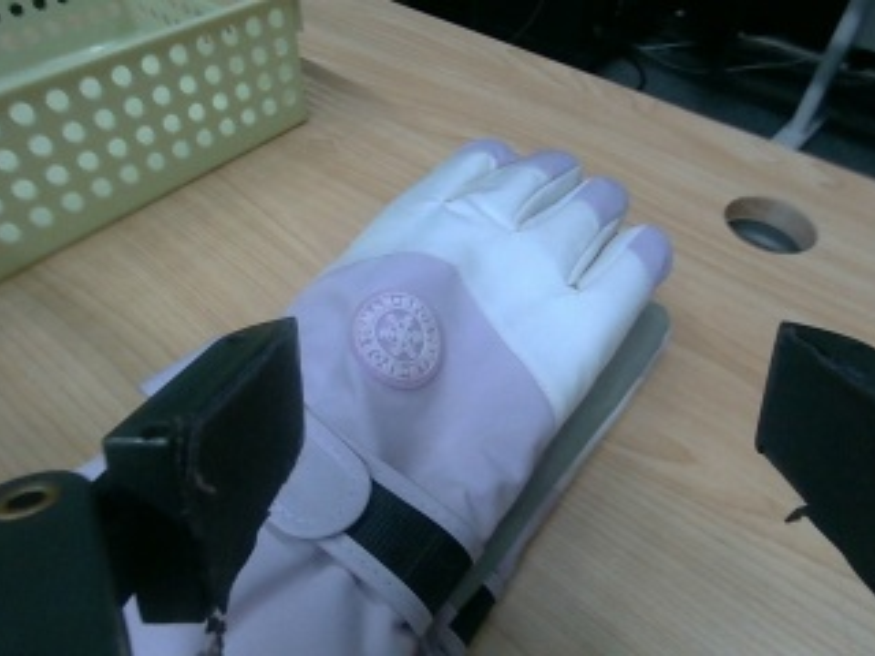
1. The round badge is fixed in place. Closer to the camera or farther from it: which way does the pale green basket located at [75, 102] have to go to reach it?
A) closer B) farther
A
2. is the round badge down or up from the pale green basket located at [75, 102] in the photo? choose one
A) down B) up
A
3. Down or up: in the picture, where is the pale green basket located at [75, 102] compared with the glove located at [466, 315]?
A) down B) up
B
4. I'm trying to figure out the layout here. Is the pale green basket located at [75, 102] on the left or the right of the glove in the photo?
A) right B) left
B
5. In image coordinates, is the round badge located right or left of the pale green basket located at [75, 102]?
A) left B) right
B
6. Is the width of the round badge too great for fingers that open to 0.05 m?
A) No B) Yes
A
